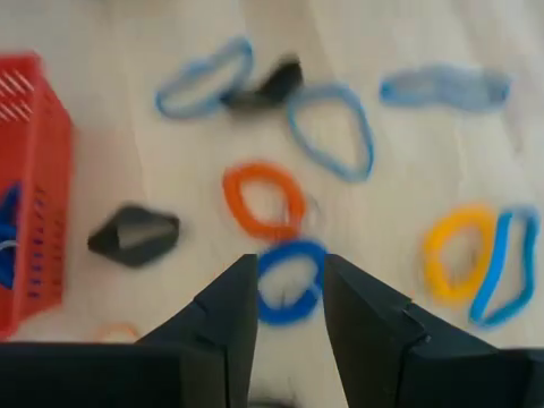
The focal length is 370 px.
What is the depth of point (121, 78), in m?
0.260
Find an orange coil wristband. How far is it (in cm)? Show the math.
Position in the image: (255, 171)
Edge pixels: (258, 162), (272, 240)
Size in pixels = sqrt((272 - 258)^2 + (240 - 162)^2) = 79 px
Physical size ≈ 5.0 cm
Distance from the camera = focal length * physical size / size in pixels = 370 * 5.0 / 79 = 23.4 cm
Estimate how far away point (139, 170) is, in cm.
24.3
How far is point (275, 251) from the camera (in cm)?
22.1
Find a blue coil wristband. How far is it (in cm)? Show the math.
Position in the image: (499, 316)
Edge pixels: (490, 262), (534, 276)
Size in pixels = sqrt((534 - 490)^2 + (276 - 262)^2) = 46 px
Physical size ≈ 2.7 cm
Distance from the camera = focal length * physical size / size in pixels = 370 * 2.7 / 46 = 21.7 cm
